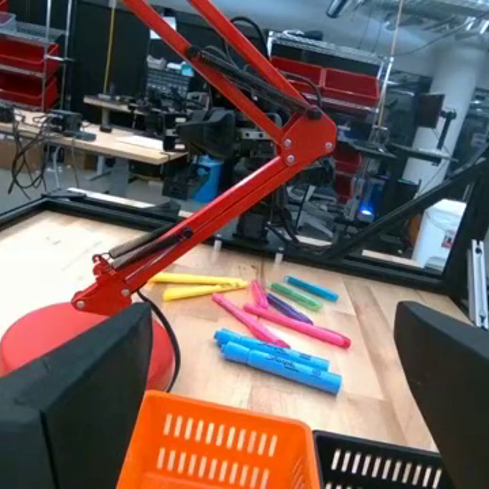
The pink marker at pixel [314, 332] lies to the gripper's right.
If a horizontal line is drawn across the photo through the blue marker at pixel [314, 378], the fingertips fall above it.
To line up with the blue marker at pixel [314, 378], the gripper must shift right.
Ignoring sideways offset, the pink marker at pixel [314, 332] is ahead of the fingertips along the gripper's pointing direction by 363mm.
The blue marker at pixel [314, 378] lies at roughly 422mm from the camera.
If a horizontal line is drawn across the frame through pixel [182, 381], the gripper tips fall above it.
